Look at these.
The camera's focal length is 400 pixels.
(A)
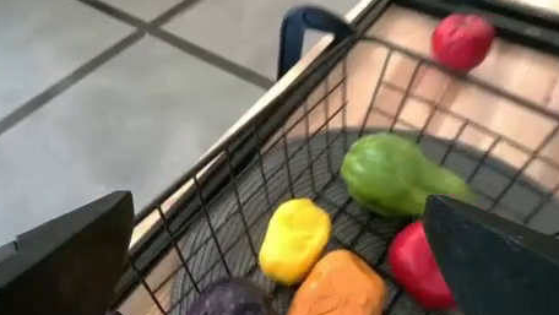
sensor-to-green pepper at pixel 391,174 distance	32.1 centimeters
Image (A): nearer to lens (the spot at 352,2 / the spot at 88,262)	the spot at 88,262
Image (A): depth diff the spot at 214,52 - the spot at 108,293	175.6 centimeters
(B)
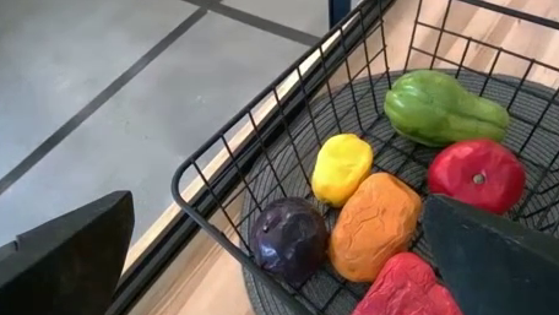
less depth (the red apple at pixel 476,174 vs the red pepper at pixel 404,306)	the red pepper
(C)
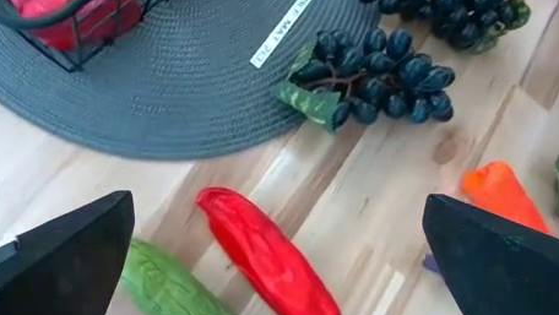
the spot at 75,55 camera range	26.2 centimeters
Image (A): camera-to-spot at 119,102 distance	161.6 centimeters
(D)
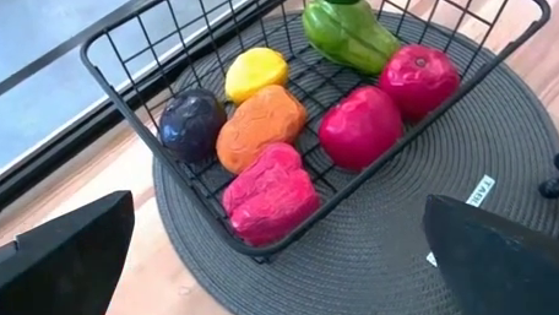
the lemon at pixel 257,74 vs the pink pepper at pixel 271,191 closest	the pink pepper
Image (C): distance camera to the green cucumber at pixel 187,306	23.1 centimeters
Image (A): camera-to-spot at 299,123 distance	43.2 centimeters
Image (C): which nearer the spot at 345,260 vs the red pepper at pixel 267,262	the red pepper at pixel 267,262
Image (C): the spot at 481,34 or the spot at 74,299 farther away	the spot at 481,34
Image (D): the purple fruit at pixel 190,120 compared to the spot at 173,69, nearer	the purple fruit at pixel 190,120
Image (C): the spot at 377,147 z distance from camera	32.0 centimeters
